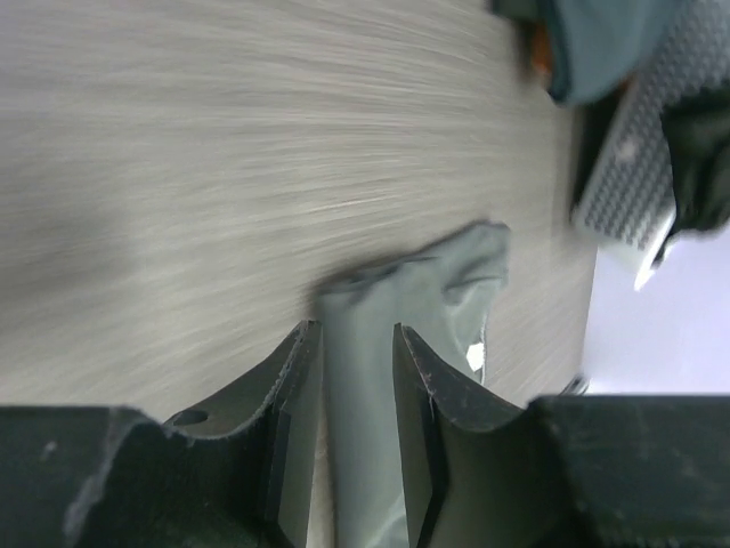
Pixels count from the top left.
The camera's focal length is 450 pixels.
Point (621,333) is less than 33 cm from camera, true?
No
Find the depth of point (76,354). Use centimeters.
I'd say 16.8 cm.
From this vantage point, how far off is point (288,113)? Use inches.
About 8.7 in from the camera.
